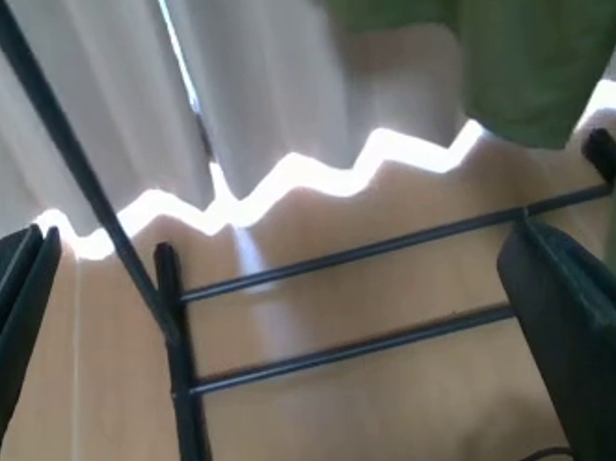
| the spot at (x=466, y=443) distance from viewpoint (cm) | 74 |
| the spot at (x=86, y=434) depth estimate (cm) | 73 |
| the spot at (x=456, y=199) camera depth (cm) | 95 |
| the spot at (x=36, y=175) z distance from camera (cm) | 86 |
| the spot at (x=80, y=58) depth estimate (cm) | 76 |
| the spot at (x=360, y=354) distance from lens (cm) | 80 |
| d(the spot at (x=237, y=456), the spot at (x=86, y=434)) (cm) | 20 |
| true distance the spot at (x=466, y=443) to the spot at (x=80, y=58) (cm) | 68 |
